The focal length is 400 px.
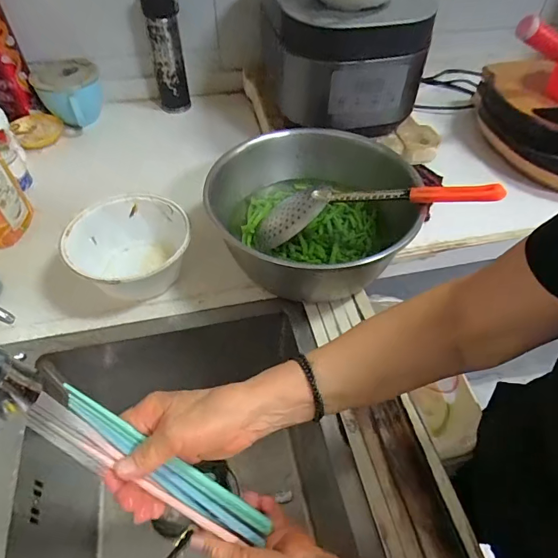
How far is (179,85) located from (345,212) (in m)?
0.495

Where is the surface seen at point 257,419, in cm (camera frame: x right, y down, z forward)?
(-1.6, 10.8, 30.8)

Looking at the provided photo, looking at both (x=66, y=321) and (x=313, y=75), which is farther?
(x=313, y=75)

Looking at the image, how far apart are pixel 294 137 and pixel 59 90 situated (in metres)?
0.497

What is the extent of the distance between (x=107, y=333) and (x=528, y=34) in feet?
2.657

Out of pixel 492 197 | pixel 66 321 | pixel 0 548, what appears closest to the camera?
pixel 0 548

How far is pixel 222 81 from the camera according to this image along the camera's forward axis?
90.2 cm

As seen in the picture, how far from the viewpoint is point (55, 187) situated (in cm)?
81.3

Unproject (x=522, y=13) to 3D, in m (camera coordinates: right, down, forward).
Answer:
(0.622, -0.676, 1.041)

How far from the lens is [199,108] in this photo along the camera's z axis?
0.899m

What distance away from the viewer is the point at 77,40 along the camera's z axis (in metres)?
0.930

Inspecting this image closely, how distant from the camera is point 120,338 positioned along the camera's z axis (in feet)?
1.756

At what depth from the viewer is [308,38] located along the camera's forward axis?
61.2 centimetres

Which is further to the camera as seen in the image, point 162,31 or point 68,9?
point 68,9

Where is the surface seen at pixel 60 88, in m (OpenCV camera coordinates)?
(-0.420, -0.366, 0.792)

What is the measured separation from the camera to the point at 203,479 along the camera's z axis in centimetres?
33.7

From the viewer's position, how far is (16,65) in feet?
2.529

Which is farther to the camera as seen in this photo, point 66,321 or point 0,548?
point 66,321

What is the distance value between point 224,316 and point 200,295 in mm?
45

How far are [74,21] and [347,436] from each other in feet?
3.262

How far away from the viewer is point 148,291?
0.568 metres

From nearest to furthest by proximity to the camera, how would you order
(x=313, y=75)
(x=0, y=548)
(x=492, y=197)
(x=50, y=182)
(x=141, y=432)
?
(x=141, y=432)
(x=0, y=548)
(x=492, y=197)
(x=313, y=75)
(x=50, y=182)

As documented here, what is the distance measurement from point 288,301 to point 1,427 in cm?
37.1
